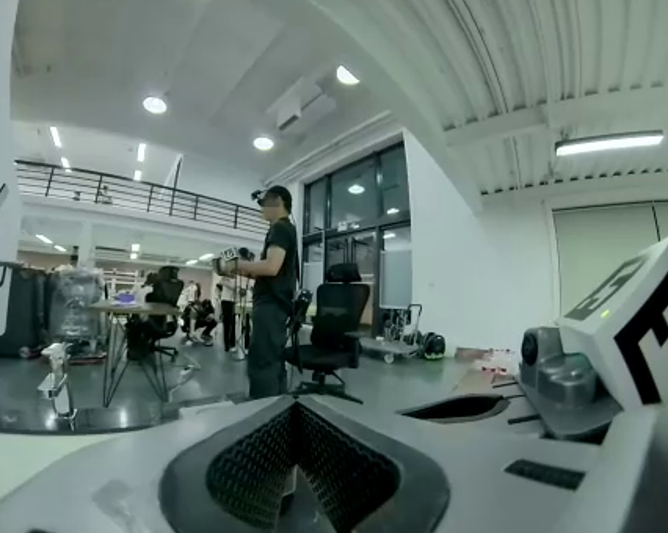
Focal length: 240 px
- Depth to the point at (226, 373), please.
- approximately 2.14 m
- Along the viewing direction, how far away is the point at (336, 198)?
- approximately 5.96 m
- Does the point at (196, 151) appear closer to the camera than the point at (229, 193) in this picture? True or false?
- true
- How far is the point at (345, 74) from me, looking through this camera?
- approximately 3.77 m
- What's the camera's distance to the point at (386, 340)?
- approximately 4.23 m
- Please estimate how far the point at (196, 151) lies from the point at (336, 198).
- approximately 3.79 m
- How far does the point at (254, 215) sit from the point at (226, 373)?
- approximately 5.21 m
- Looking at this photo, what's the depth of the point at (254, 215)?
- approximately 6.50 m
